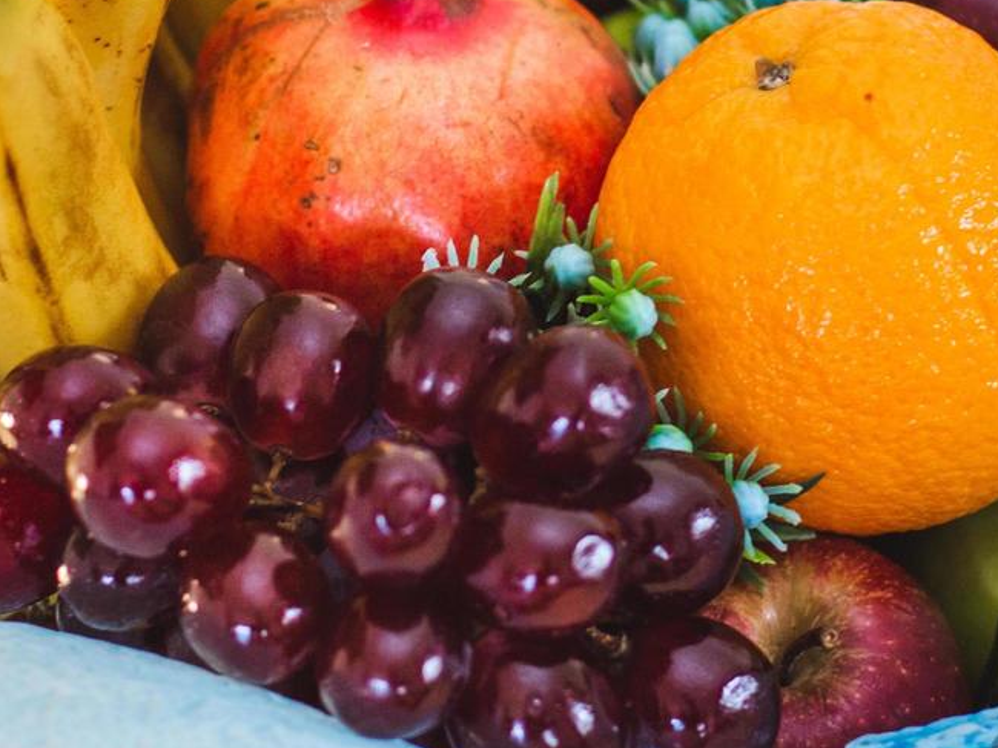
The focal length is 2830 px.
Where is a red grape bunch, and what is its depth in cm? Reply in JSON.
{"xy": [355, 529], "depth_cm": 38.7}
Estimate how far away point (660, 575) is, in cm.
40.4
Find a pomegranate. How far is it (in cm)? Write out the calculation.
Pixel: (396, 108)
Edges: (189, 175), (613, 40)
Apparent size = √((613 - 189)² + (175 - 40)²) = 445 px
Actual size ≈ 7.2 cm
Distance = focal length · actual size / apparent size = 2830 · 7.2 / 445 = 45.8 cm
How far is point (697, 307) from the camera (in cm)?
43.2
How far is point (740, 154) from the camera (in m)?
0.427
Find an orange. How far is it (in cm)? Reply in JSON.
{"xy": [868, 255], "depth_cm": 42.0}
